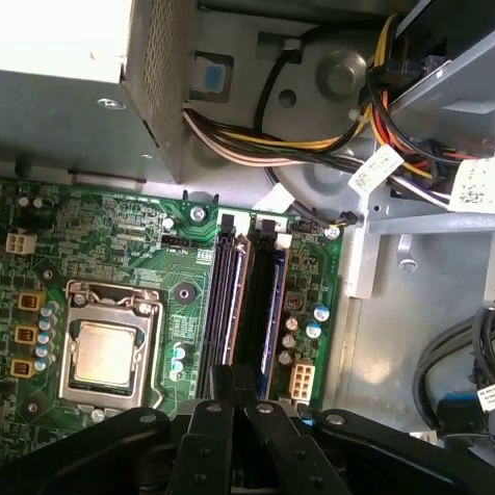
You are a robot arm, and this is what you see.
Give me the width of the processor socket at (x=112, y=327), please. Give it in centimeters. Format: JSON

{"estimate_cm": 4.9}

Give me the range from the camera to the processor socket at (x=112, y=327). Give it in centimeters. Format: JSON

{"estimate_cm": 22.0}

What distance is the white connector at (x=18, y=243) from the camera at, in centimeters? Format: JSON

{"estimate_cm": 21.4}

